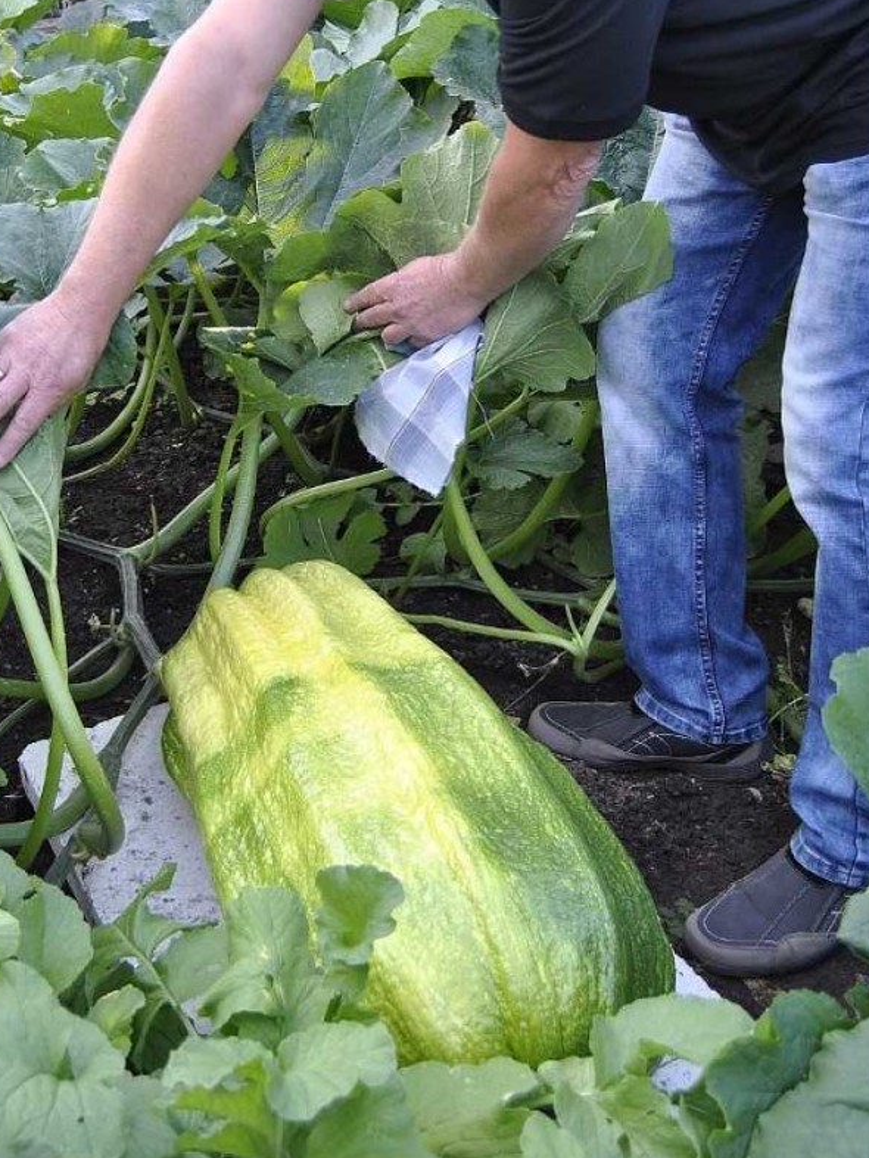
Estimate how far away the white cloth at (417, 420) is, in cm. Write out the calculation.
Edge pixels: (462, 330), (436, 496)
Physical span ~ 19.5 cm
Apparent span = sqrt((462 - 436)**2 + (496 - 330)**2) = 168 px
Focal length ~ 1800 px
Depth = focal length * physical span / apparent span = 1800 * 19.5 / 168 = 208.9 cm
